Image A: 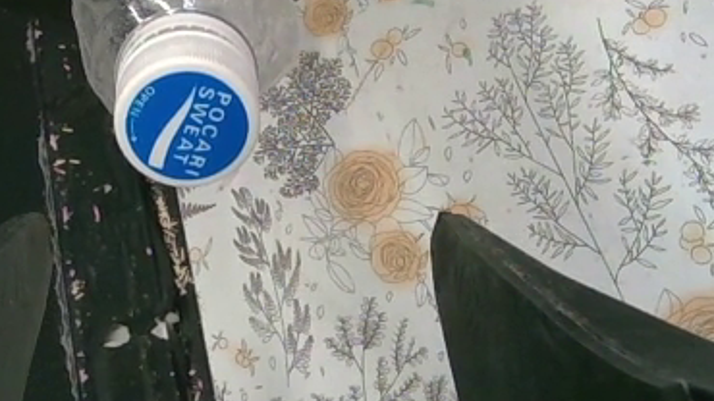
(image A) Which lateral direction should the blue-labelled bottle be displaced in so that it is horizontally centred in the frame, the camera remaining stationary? Right
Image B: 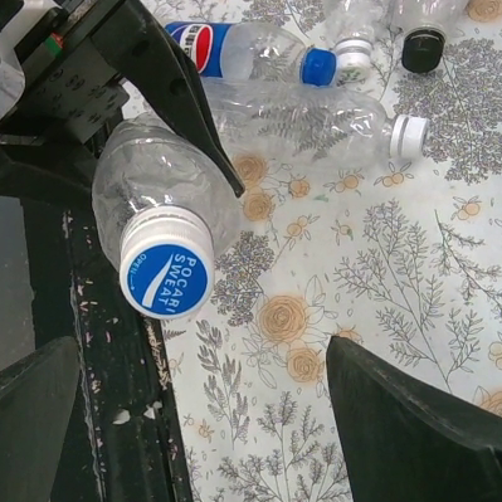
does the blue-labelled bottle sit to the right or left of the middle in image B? Left
